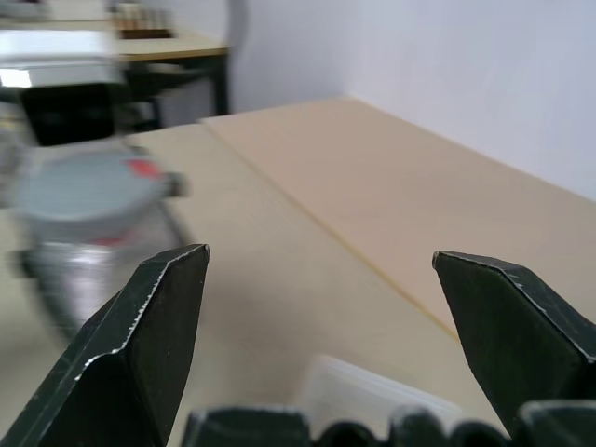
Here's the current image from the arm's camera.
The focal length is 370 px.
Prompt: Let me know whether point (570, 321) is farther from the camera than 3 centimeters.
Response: yes

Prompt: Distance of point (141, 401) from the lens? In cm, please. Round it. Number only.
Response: 6

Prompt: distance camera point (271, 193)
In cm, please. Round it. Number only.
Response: 53

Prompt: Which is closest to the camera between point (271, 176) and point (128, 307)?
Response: point (128, 307)

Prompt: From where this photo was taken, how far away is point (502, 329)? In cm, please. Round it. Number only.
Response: 7

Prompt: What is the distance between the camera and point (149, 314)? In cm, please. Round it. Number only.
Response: 6

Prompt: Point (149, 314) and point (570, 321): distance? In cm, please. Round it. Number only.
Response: 7

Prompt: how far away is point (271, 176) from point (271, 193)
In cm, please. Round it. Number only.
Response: 5

